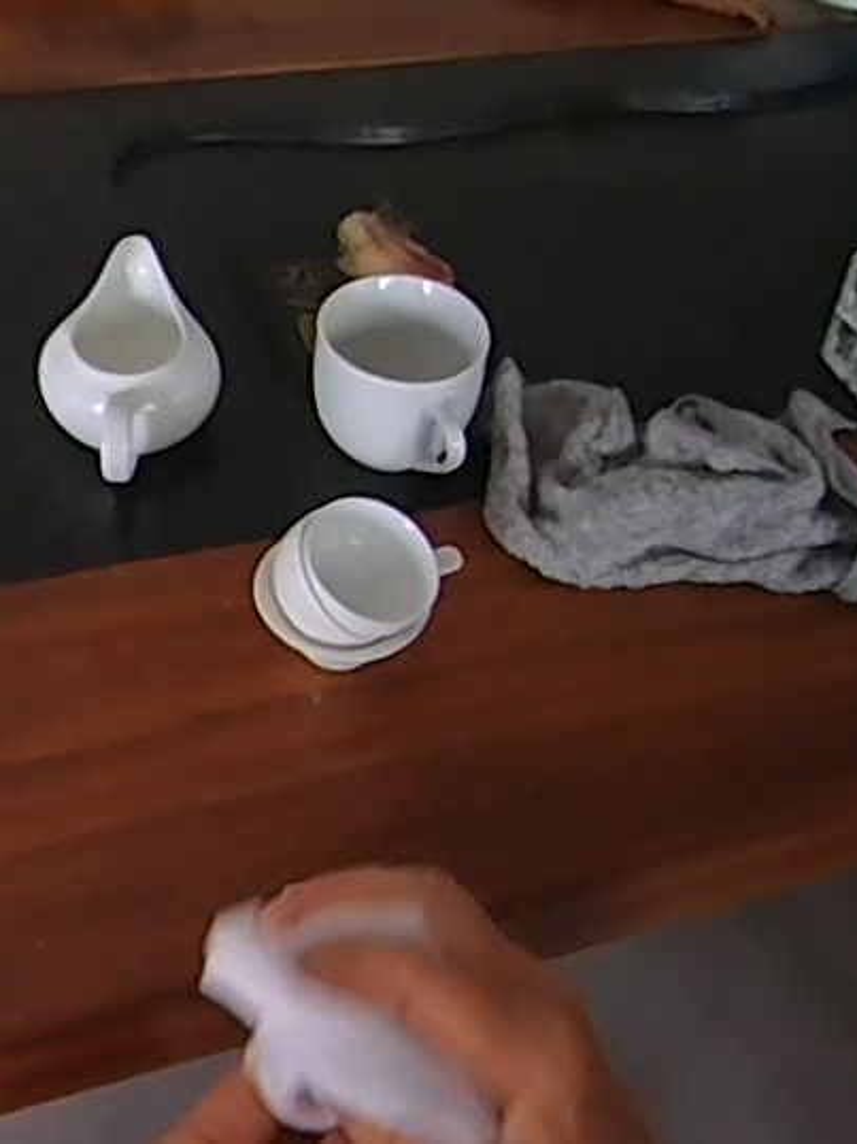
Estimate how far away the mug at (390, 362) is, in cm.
54.4
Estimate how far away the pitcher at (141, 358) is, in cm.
55.5
